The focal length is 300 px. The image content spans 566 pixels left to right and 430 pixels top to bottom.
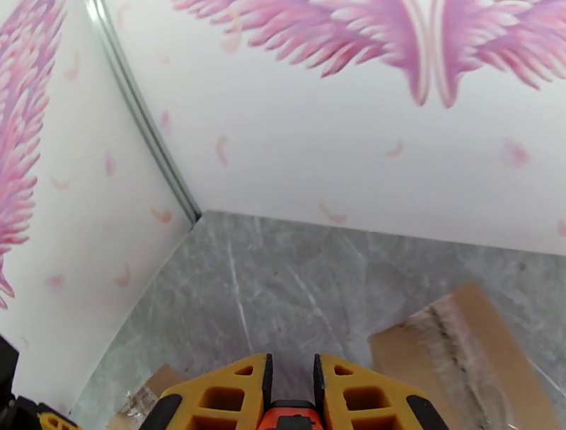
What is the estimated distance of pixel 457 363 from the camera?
0.21m

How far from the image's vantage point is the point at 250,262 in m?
0.60

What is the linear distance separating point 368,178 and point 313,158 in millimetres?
103

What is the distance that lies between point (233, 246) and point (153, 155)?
301mm

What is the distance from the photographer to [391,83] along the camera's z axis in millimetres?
371

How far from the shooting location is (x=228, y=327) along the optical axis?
1.631 ft

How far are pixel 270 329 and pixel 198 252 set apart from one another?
0.28 meters

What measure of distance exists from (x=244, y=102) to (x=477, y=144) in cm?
39.3

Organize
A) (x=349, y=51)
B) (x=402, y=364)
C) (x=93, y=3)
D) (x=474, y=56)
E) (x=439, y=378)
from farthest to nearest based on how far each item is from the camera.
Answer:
1. (x=93, y=3)
2. (x=349, y=51)
3. (x=474, y=56)
4. (x=402, y=364)
5. (x=439, y=378)

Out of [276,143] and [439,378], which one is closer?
[439,378]

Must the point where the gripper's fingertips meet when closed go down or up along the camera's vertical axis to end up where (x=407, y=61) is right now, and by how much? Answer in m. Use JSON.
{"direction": "up", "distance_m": 0.256}

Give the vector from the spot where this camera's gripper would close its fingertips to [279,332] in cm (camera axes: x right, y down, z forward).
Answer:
(-2.1, 14.3, 38.0)

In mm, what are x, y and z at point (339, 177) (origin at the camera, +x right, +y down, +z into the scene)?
(86, -67, 526)

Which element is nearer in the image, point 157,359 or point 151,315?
point 157,359

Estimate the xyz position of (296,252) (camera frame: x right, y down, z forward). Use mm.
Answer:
(11, 71, 591)

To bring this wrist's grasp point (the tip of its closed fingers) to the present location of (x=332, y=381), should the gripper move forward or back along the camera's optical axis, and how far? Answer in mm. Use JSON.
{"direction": "back", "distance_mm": 20}

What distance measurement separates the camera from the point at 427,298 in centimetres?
43.9

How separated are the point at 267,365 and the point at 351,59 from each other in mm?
404

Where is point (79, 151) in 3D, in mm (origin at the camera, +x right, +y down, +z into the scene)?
(-446, -135, 493)

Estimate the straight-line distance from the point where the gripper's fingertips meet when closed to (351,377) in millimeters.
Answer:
24

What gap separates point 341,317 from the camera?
0.46 m

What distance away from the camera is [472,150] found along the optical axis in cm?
37.6

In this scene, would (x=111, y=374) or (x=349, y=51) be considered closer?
(x=349, y=51)

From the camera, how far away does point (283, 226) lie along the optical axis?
2.150 ft

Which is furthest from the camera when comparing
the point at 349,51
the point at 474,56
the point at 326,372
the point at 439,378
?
the point at 349,51

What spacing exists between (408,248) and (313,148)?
0.25 m

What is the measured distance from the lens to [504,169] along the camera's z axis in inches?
14.38
